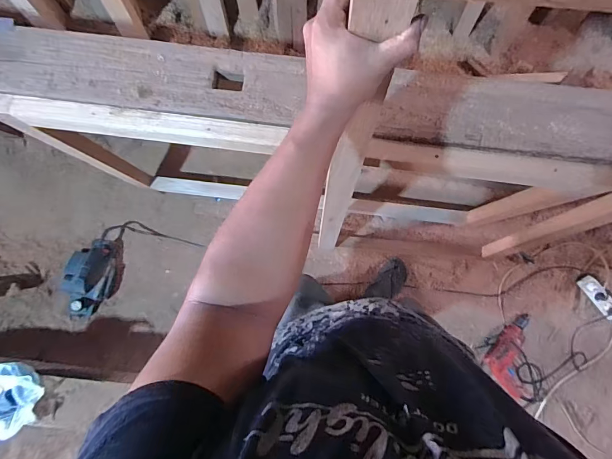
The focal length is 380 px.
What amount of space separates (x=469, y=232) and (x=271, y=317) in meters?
1.186

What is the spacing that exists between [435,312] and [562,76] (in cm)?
95.0

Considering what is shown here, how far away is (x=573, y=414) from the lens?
1.361 meters

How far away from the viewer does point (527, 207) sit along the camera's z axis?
0.928 metres

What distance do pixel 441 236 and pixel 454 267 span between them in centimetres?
13.7

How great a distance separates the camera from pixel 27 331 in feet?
4.245

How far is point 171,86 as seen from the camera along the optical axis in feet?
2.285

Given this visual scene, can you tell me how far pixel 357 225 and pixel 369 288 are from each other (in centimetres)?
24.3

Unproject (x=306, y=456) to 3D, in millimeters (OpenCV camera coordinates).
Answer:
(0, 128, 217)

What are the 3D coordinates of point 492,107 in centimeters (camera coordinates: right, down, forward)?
(33.5, -21.9, 65.1)

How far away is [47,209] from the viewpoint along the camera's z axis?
4.587 feet

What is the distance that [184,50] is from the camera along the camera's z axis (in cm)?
69.4

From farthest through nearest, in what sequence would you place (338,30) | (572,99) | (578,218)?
(578,218) > (572,99) > (338,30)

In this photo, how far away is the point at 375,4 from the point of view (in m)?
0.317

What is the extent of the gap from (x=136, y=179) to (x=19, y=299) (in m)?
0.534

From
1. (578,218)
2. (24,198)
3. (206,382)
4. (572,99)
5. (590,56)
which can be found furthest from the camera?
(24,198)

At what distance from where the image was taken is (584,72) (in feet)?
4.021

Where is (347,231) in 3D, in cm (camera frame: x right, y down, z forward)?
(15.7, 0.7, 139.2)

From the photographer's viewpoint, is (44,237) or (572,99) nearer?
(572,99)

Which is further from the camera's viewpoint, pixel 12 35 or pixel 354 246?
pixel 354 246

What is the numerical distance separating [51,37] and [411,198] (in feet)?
3.656

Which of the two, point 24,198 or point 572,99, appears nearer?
point 572,99

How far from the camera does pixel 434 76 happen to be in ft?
3.956
